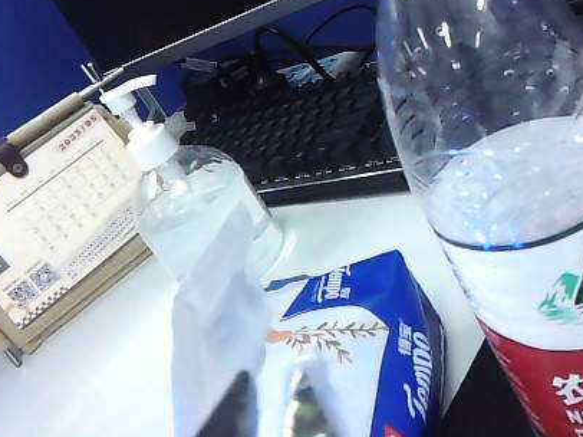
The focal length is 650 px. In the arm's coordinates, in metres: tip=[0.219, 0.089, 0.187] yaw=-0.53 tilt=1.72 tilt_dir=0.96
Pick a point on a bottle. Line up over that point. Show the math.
Bottle: at (517, 153)
Where the gripper would land: below the picture
Gap right in the picture: about 0.049 m
Gap up in the picture: about 0.073 m
Picture right, in the arm's axes = (cos(yaw), sin(yaw)) = (cos(-0.53), sin(-0.53)) = (0.863, -0.506)
Picture up, in the arm's axes = (-sin(yaw), cos(yaw)) = (0.506, 0.863)
Move = gap right * picture right + gap up * picture up = 0.049 * (0.863, -0.506) + 0.073 * (0.506, 0.863) = (0.079, 0.038) m
Goal = tip + move = (0.219, 0.089) + (0.079, 0.038) = (0.298, 0.127) m
Length of the move = sqrt(0.079^2 + 0.038^2) = 0.088 m
Lined up before the move (within 0.02 m)? 0.088 >= 0.02, so no
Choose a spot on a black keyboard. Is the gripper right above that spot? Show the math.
Black keyboard: at (313, 141)
Where the gripper would land: below the picture
Gap right in the picture: about -0.075 m
Gap up in the picture: about 0.414 m
Picture right, in the arm's axes = (cos(yaw), sin(yaw)) = (cos(-0.53), sin(-0.53)) = (0.863, -0.506)
Picture up, in the arm's axes = (-sin(yaw), cos(yaw)) = (0.506, 0.863)
Move = gap right * picture right + gap up * picture up = -0.075 * (0.863, -0.506) + 0.414 * (0.506, 0.863) = (0.145, 0.395) m
Goal = tip + move = (0.219, 0.089) + (0.145, 0.395) = (0.364, 0.484) m
Length of the move = sqrt(0.145^2 + 0.395^2) = 0.421 m
Lined up (within 0.02 m)? 0.421 >= 0.02, so no
